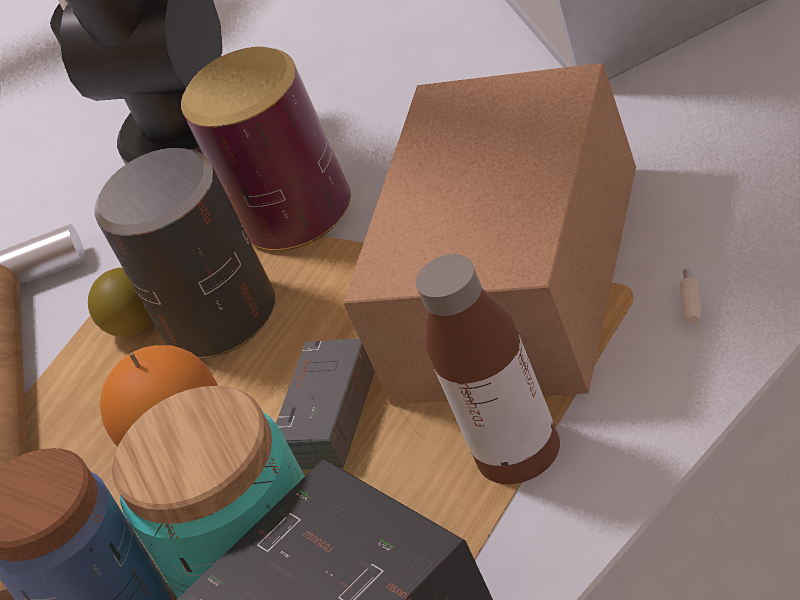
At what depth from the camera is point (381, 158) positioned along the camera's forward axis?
1273mm

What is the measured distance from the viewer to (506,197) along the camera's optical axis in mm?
1068

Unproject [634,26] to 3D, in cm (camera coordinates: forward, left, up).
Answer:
(123.1, -14.7, 17.1)

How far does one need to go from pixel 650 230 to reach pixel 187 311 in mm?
274

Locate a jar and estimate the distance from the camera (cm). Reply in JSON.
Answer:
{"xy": [200, 477], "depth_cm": 96.6}

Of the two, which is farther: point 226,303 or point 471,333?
point 226,303

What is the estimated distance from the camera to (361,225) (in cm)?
122.9

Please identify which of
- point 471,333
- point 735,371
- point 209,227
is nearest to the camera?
point 471,333

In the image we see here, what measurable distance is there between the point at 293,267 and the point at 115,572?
0.947 feet

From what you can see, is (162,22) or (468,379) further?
(162,22)

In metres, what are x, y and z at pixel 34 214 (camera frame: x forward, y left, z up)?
(1.355, 0.252, 0.059)

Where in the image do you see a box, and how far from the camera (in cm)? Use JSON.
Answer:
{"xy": [325, 401], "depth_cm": 108.4}

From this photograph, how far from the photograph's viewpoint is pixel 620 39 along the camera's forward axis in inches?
48.56

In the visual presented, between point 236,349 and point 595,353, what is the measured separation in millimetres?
230

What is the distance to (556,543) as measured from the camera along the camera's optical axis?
3.248 ft

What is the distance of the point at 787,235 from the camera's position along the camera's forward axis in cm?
109.8

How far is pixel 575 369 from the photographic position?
104.5 cm

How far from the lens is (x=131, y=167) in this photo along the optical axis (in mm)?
1154

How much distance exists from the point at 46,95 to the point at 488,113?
0.462 metres
